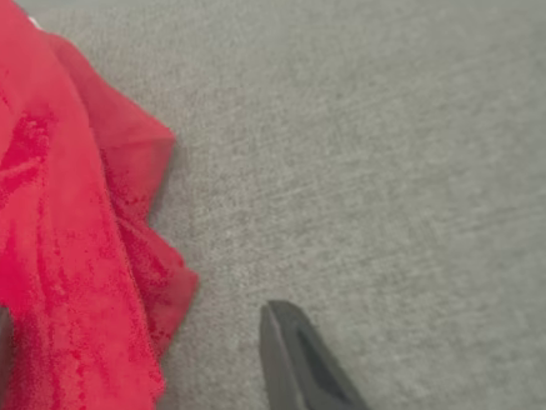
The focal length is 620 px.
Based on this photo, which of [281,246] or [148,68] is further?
[148,68]

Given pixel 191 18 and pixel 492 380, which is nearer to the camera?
pixel 492 380

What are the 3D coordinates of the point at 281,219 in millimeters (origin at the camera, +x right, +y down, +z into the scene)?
(2, 4, 146)

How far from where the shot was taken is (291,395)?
3.57 inches

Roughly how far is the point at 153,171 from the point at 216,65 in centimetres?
5.3

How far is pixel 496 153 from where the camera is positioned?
0.482 ft

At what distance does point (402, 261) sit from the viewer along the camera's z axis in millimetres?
133

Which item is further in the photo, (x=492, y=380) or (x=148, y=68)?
(x=148, y=68)

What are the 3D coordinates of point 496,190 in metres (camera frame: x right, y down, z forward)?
(0.045, -0.003, 0.140)

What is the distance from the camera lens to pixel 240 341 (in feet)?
0.418

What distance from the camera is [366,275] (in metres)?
0.133

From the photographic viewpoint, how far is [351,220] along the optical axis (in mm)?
142

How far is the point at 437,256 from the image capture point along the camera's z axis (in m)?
0.132

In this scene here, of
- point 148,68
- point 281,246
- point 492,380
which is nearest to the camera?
point 492,380

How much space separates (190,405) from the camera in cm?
12.0

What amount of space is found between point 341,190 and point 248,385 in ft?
0.167

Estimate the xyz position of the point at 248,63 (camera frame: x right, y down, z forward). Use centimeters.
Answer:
(-0.8, -4.2, 19.0)

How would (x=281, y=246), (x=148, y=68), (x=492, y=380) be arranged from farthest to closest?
(x=148, y=68)
(x=281, y=246)
(x=492, y=380)

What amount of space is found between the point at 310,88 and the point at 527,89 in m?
0.051

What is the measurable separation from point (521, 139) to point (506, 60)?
0.027 meters

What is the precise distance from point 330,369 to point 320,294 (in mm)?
38

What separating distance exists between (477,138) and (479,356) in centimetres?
5.3

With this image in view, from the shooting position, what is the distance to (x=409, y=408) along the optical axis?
0.373ft
